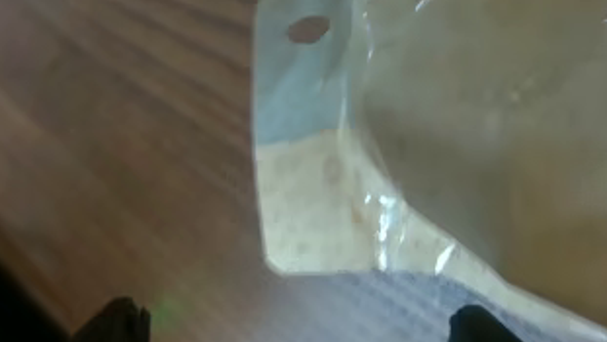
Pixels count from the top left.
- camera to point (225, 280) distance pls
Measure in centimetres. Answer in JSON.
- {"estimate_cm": 20.7}
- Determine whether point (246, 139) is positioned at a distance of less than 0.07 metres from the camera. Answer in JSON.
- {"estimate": false}
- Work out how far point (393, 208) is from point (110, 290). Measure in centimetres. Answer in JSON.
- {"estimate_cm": 14.3}
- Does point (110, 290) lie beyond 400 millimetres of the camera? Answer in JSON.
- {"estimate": false}
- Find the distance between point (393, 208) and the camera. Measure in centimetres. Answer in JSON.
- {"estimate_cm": 13.4}
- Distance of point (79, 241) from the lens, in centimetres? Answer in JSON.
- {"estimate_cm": 23.8}
